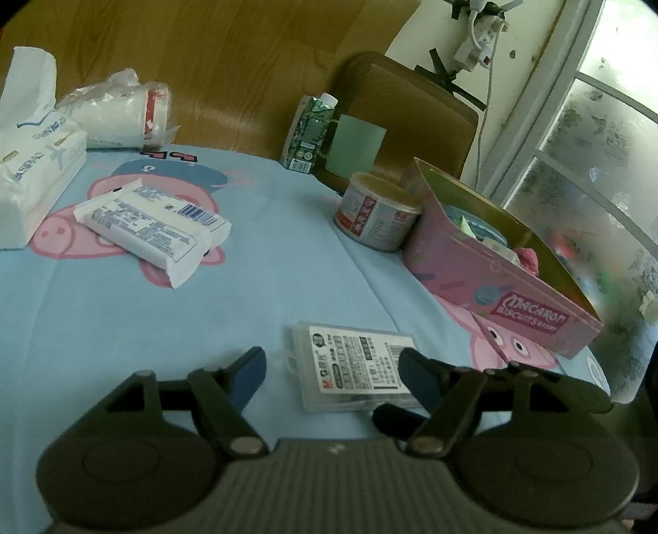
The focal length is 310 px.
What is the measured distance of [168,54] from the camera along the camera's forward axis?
29.9 centimetres

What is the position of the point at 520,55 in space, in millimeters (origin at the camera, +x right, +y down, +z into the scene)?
(448, -555, 488)

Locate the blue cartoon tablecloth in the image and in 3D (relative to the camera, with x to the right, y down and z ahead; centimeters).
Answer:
(267, 287), at (-4.7, 0.4, 20.5)

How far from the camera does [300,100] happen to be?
438 millimetres

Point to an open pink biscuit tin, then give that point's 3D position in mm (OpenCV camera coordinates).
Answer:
(493, 279), at (153, -3, 274)

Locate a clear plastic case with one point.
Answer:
[353,365]

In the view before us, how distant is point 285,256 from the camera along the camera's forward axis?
24.1 centimetres

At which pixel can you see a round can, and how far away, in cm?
[376, 214], 29.3 cm

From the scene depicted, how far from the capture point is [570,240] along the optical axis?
562 millimetres

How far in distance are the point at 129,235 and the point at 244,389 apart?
0.14m

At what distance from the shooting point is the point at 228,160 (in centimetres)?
36.4

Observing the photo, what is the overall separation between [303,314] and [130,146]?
0.30 metres

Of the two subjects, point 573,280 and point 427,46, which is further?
point 427,46

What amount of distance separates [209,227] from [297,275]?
75 mm

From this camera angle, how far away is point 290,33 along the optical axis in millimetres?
345

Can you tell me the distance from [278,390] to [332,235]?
0.18 metres

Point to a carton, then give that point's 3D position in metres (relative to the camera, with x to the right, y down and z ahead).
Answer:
[311, 131], at (-0.039, -0.224, 0.416)

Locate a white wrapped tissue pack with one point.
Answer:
(151, 224)

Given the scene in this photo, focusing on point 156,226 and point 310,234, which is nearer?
point 156,226

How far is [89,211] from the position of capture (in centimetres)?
16.5

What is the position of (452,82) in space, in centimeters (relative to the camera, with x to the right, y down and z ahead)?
(23.4, -40.7, 49.6)

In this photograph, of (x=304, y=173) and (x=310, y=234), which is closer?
(x=310, y=234)

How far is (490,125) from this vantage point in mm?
621
